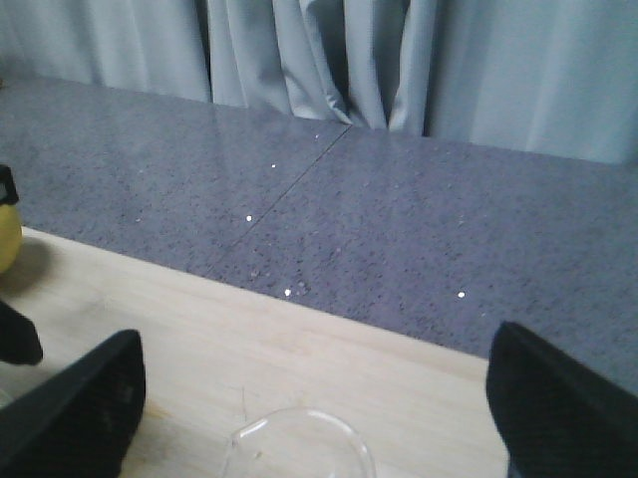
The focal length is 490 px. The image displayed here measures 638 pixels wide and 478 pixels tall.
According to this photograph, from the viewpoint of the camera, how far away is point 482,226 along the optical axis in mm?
408

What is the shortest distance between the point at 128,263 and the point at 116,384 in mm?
259

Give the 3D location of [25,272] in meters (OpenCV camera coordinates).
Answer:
(-0.200, 0.029, 0.331)

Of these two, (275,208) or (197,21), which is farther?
(197,21)

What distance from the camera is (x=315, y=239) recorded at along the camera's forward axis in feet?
1.290

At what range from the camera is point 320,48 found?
0.541 metres

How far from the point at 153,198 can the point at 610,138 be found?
0.451 metres

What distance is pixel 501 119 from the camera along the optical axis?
1.786 ft

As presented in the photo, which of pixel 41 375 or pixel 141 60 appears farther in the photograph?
pixel 141 60

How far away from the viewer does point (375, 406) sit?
9.47 inches

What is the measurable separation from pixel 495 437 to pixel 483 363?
43 mm

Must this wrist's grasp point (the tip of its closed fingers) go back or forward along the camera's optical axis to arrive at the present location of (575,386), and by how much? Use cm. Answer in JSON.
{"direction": "back", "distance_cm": 3.2}

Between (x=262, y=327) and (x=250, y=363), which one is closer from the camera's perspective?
(x=250, y=363)

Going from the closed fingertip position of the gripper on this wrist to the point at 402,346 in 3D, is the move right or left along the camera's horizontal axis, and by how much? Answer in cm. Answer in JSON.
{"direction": "right", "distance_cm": 4.4}

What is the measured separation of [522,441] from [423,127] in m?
0.500

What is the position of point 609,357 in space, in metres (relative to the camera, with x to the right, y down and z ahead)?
(0.170, 0.076, 0.292)

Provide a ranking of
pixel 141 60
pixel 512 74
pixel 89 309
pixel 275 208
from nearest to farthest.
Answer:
pixel 89 309 → pixel 275 208 → pixel 512 74 → pixel 141 60

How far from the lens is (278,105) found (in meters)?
0.626

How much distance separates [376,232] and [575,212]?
17.7cm

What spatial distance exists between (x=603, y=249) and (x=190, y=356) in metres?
0.315

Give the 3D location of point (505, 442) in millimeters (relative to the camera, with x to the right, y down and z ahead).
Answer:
(40, 47, 107)

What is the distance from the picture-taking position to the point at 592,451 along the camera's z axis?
0.251ft

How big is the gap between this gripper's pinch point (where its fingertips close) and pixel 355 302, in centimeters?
21.5

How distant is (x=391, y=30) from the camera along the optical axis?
52.4cm

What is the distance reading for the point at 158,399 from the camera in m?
0.246

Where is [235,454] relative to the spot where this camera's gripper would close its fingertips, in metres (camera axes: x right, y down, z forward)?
(-0.040, 0.070, 0.104)

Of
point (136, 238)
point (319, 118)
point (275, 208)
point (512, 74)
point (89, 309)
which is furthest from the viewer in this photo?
point (319, 118)
